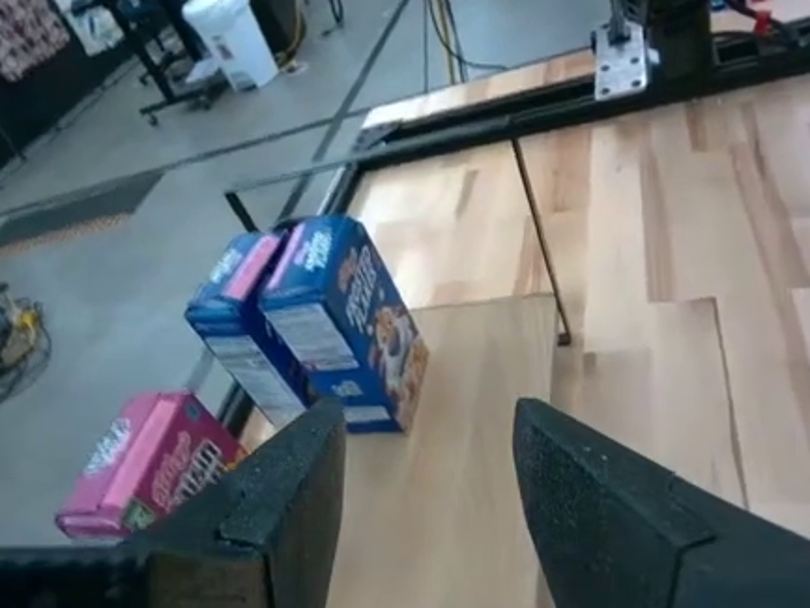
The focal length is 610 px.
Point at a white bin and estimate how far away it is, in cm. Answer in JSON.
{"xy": [217, 14], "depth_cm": 386.9}
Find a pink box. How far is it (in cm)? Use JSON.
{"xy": [169, 449], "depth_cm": 28.0}
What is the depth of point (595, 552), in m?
0.075
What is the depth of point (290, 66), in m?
4.303
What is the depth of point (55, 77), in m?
5.443
